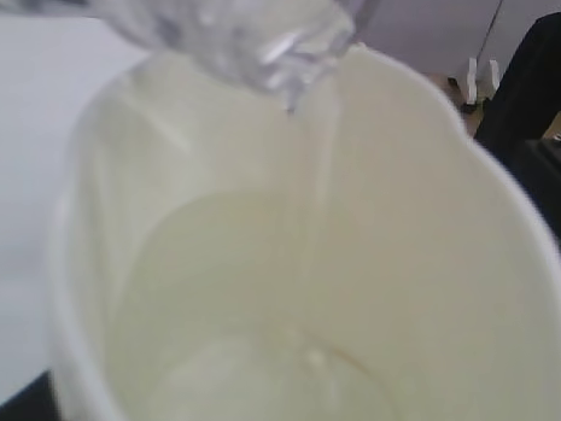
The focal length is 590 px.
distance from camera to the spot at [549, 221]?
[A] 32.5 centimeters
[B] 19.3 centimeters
[A] 32.5 centimeters
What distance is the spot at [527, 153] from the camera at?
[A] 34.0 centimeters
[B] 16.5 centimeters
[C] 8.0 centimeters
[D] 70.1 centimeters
[A] 34.0 centimeters
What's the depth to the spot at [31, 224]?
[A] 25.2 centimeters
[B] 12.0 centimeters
[A] 25.2 centimeters
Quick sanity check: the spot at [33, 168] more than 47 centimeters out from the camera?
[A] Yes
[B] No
[B] No
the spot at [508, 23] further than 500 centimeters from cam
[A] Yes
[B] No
[B] No
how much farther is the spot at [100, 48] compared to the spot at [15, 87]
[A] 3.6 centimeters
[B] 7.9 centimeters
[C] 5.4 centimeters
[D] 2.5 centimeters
[C] 5.4 centimeters
